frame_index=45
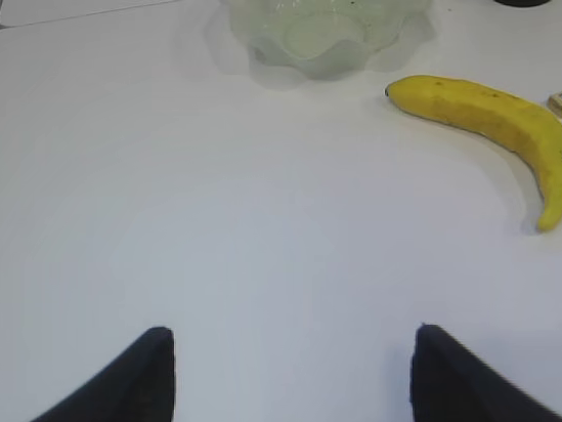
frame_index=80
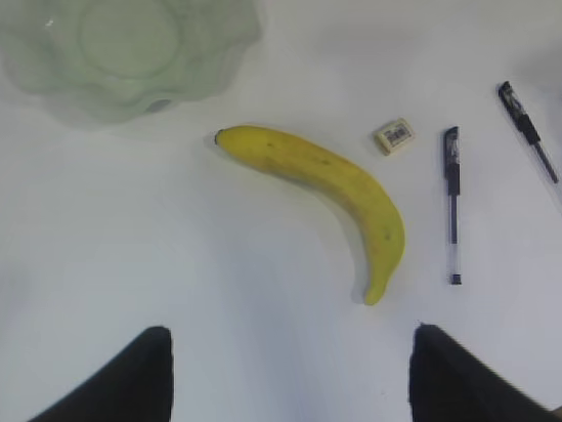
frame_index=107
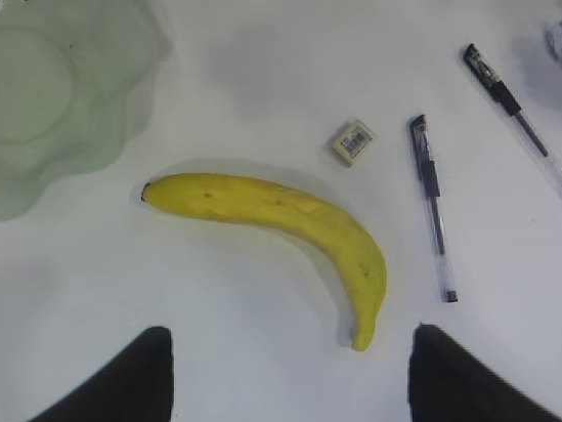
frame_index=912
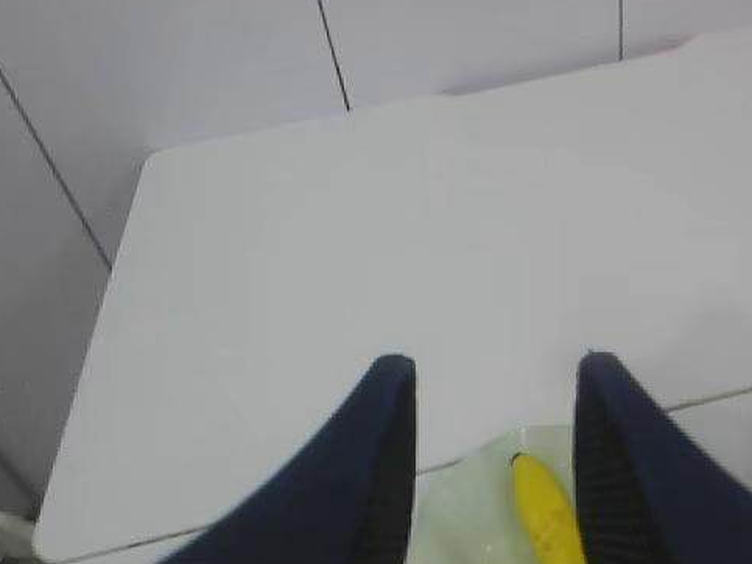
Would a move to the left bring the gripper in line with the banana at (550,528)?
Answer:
no
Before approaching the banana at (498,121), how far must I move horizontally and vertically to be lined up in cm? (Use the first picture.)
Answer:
right 17.7 cm / up 0.3 cm
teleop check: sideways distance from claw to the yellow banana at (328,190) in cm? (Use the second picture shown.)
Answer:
right 3.3 cm
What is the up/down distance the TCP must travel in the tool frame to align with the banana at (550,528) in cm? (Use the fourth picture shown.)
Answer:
down 31.5 cm
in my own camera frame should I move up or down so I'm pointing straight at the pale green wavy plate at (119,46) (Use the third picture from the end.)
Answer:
up
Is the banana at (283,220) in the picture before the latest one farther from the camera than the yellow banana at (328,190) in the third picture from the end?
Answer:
no
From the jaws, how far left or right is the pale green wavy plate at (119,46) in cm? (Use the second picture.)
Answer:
left 15.3 cm
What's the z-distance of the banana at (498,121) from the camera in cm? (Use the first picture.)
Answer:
approximately 42.9 cm
